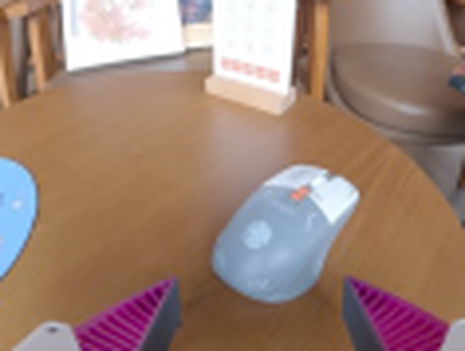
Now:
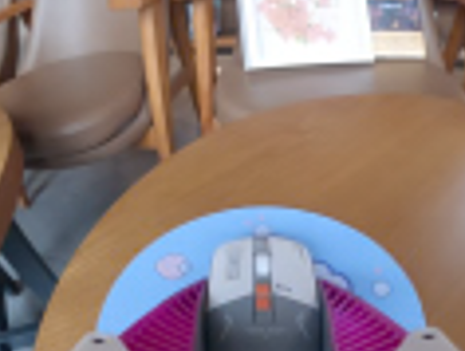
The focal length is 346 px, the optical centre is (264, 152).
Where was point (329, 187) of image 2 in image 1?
[28, 144]
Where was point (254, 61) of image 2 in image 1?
[73, 63]
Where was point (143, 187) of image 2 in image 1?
out of view
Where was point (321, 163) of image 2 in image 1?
[34, 129]
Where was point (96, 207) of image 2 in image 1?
out of view
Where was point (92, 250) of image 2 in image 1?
out of view
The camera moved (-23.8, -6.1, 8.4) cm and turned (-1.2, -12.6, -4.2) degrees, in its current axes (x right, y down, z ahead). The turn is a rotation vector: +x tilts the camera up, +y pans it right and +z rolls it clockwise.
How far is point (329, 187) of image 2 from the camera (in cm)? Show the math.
In image 1: (28, 144)
Lens distortion: too large to triangulate
Depth by eye ≈ 28.1 cm
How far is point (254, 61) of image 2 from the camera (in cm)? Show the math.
In image 1: (73, 63)
Lens distortion: too large to triangulate
Depth by eye ≈ 66.3 cm
